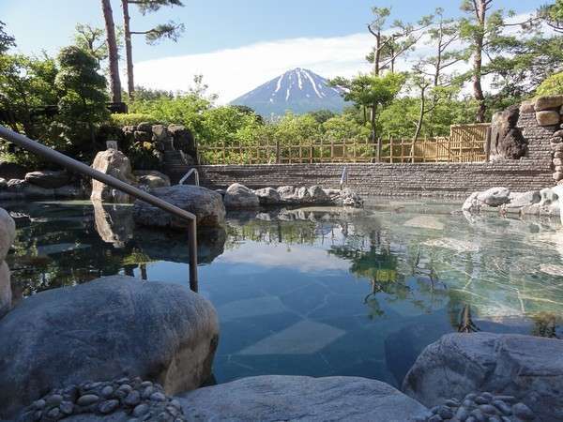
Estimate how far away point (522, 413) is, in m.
1.499
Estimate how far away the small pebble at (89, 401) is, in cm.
154.6
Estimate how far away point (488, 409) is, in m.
1.498
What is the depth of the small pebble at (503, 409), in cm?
152.4
